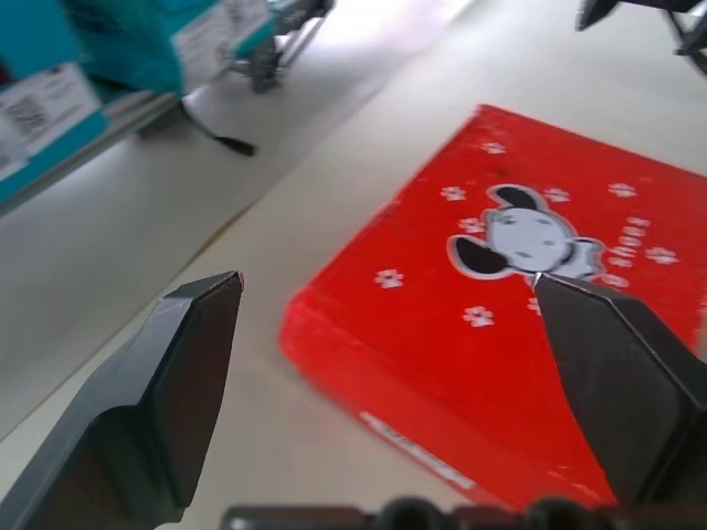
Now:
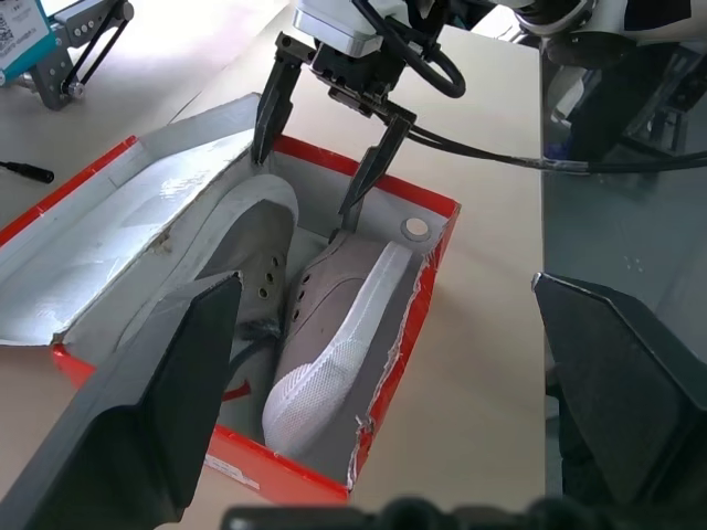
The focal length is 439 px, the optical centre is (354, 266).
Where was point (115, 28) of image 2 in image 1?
[318, 17]
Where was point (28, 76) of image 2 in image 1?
[243, 61]
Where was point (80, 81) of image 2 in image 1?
[283, 66]
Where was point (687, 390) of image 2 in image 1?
on the gripper
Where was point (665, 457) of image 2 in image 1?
on the gripper
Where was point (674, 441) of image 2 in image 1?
on the gripper
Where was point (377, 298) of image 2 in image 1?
hidden
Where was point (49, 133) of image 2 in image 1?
[253, 112]
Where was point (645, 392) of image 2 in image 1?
on the gripper
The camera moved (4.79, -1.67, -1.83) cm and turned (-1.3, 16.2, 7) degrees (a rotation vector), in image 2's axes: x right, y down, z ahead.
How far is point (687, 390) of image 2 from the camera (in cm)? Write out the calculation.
Same point in image 1: it moves with the camera, so can't triangulate
Estimated depth: about 6.0 cm
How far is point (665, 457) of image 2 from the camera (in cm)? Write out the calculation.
Same point in image 1: it moves with the camera, so can't triangulate
Estimated depth: about 6.4 cm
